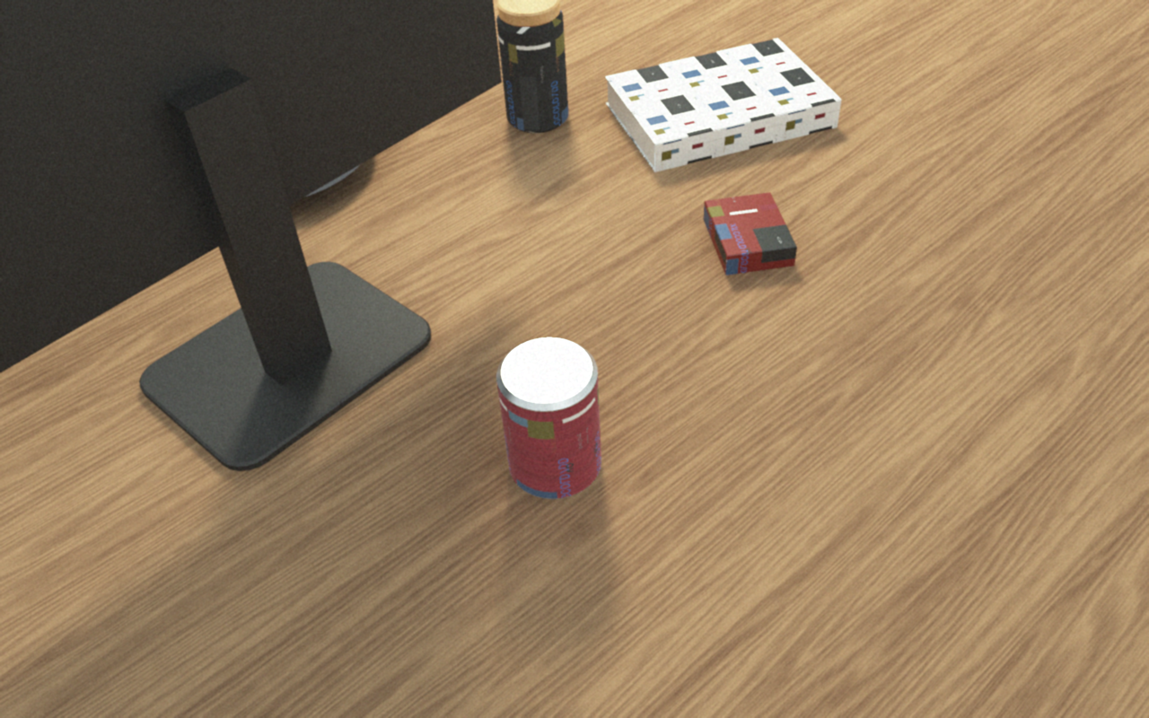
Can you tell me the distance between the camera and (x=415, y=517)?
2.618ft

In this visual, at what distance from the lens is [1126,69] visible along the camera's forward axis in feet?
3.96

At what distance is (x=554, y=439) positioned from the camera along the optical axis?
2.457 feet

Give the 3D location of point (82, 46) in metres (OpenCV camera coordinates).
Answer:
(-0.312, -0.198, 0.655)

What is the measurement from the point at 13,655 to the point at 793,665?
1.787ft

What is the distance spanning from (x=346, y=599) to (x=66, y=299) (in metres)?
0.29

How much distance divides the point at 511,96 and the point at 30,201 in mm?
578

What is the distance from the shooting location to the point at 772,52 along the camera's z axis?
1204 mm

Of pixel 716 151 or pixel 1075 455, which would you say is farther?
pixel 716 151

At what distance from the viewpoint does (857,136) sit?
3.727 feet

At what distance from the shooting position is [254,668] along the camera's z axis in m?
0.71

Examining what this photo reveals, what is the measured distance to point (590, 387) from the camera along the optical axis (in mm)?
739

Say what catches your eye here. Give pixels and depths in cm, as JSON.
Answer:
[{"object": "can", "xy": [550, 416], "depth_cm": 73.1}, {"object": "monitor", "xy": [211, 164], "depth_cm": 73.6}]

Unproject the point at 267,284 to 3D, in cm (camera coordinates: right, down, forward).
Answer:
(-24.6, -5.9, 82.6)

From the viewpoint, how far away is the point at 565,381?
0.74 meters

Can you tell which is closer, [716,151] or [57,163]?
[57,163]

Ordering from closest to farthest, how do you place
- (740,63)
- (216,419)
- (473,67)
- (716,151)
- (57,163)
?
(57,163)
(216,419)
(473,67)
(716,151)
(740,63)

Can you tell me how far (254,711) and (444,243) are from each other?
500mm
